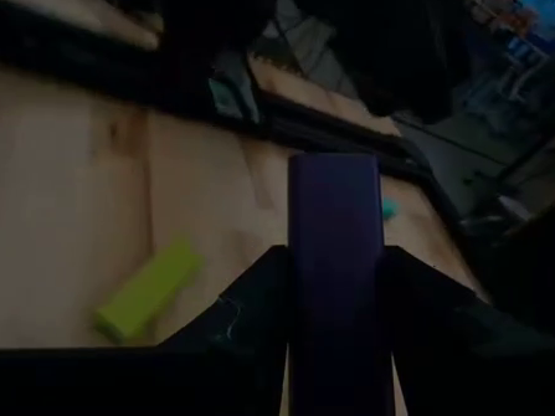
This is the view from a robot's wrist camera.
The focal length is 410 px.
how long is the thing, the yellow-green block at <147, 292>
Use centimeters. A rough figure will do. Format: JSON

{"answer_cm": 8}

Is the yellow-green block at <147, 292> small enough across to fit a 5 cm opening? Format: JSON

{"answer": true}

Give me the range from the camera to the dark purple block at <339, 353>. Use centimeters. A rough figure will do. Format: JSON

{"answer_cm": 9}

How far away does the yellow-green block at <147, 292> sit from the point where this was shot? Use centimeters. A rough figure will do. Format: JSON

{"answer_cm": 24}

